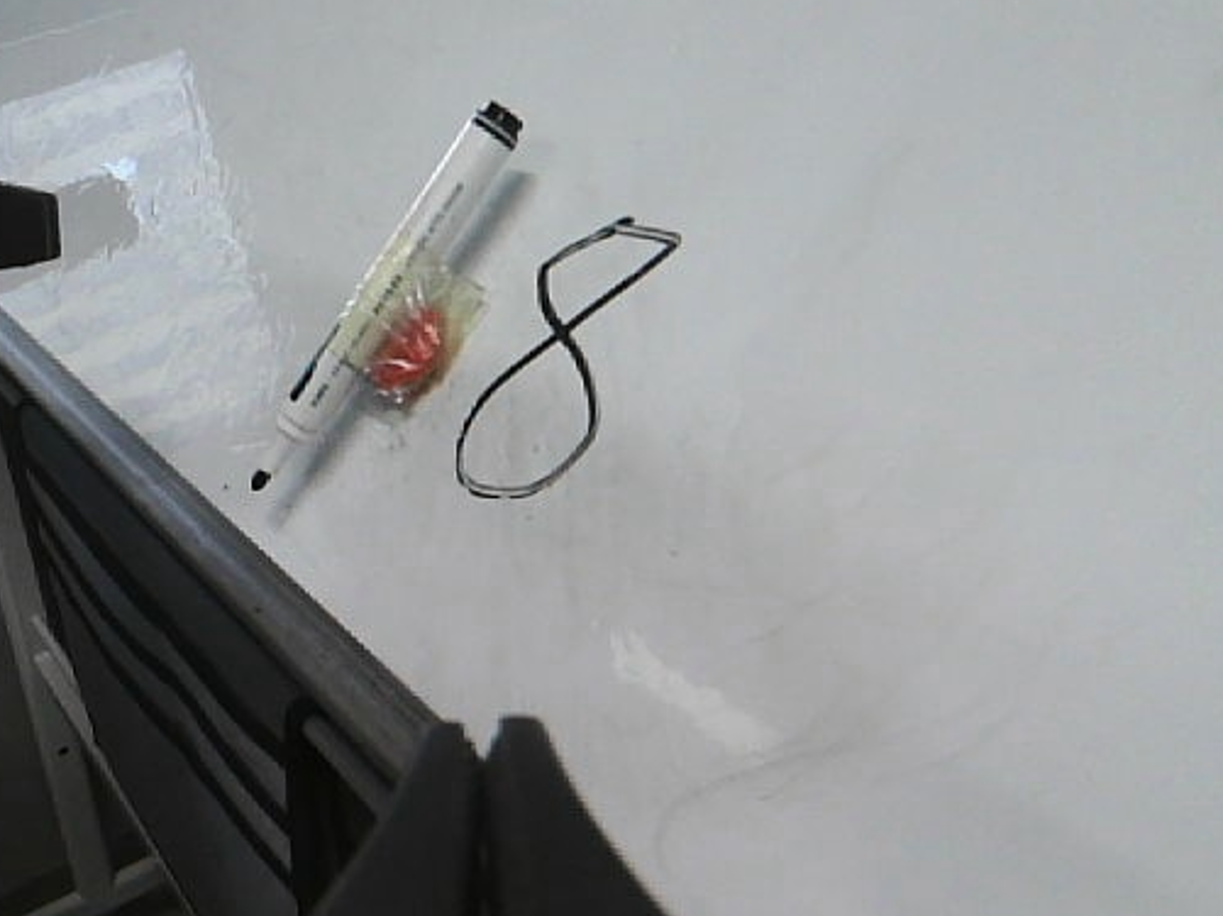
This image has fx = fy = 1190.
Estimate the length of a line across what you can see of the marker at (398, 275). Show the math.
True size ~ 14.9 cm
Endpoints: (255, 490), (508, 110)
Size in pixels = sqrt((508 - 255)**2 + (490 - 110)**2) = 457 px
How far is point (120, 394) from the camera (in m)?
0.495
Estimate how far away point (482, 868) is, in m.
0.086
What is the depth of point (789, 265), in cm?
29.0
